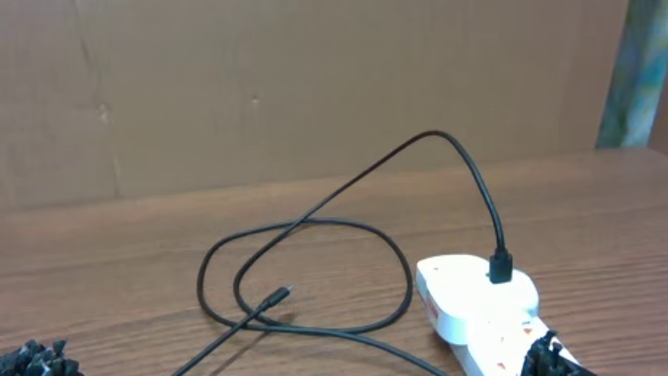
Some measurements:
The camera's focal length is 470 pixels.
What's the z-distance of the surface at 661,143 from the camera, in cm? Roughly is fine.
Looks like 67 cm.
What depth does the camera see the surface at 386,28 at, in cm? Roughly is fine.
The surface at 386,28 sits about 58 cm away.
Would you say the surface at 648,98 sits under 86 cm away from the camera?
yes
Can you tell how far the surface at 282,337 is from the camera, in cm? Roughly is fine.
36 cm, roughly.
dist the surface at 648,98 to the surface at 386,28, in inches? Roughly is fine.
approx 15 in
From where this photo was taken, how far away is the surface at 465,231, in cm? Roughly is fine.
Around 49 cm.
